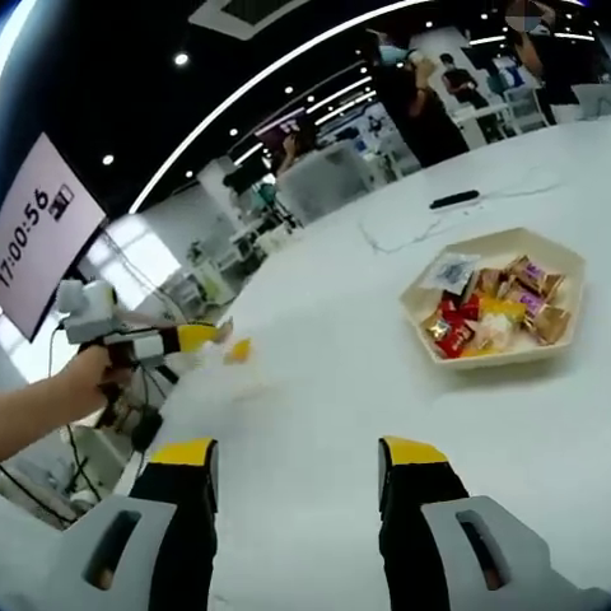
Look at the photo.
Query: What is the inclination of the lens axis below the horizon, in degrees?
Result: 23 deg
